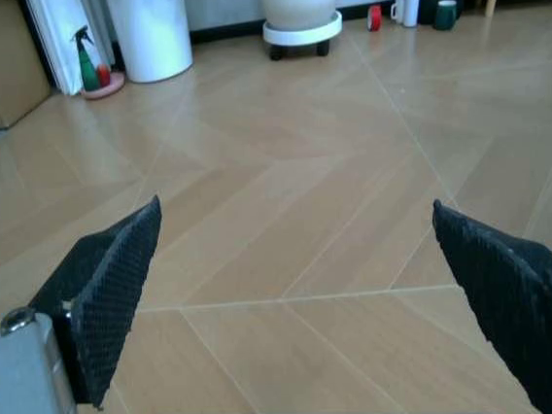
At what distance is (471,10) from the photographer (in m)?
1.778

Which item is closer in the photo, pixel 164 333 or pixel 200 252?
pixel 164 333

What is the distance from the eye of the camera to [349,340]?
0.540 meters

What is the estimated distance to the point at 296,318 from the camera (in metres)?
0.578

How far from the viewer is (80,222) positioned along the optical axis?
836 mm

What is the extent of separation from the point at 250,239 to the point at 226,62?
44.01 inches

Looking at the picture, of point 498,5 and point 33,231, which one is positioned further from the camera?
point 498,5

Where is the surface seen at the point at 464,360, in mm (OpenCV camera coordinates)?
(297, 181, 502)

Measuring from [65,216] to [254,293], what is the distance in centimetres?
61.4

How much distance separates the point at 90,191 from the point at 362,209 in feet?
2.606

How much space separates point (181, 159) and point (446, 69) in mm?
1063

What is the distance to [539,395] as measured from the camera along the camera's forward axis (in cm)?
8.2

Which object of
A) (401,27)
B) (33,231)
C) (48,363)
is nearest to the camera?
(48,363)

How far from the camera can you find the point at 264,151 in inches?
38.79

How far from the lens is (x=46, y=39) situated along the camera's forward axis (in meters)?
1.467

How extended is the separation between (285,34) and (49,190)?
1078mm

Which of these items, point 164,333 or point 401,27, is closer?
point 164,333

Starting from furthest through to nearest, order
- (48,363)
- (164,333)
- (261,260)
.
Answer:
1. (261,260)
2. (164,333)
3. (48,363)

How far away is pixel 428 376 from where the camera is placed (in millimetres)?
490

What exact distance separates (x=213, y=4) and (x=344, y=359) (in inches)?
72.12

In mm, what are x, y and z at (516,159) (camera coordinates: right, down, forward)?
(627, -92, 833)

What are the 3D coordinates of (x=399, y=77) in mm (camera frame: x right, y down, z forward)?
(496, -389, 1267)

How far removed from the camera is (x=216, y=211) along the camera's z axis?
80.7cm
